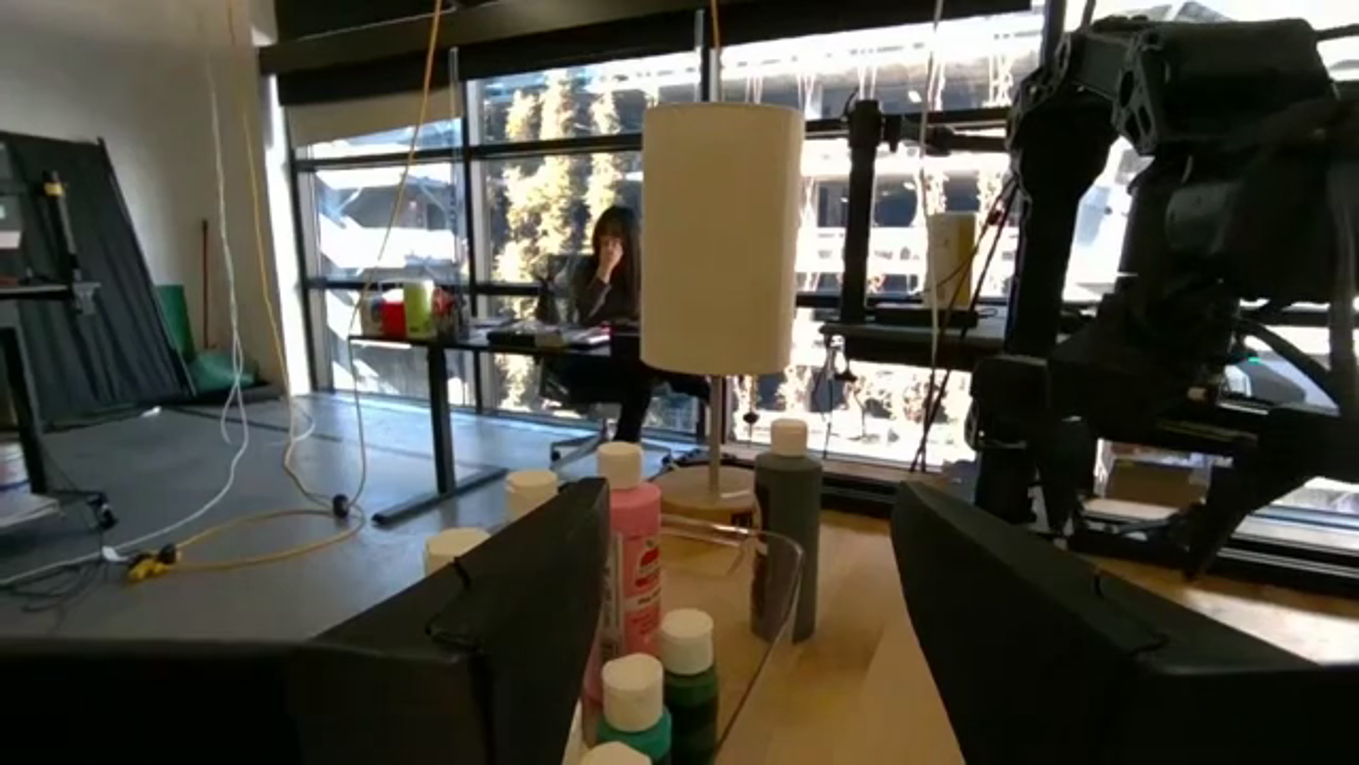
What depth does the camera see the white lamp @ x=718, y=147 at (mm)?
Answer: 608 mm
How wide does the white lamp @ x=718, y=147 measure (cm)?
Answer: 14.7 cm
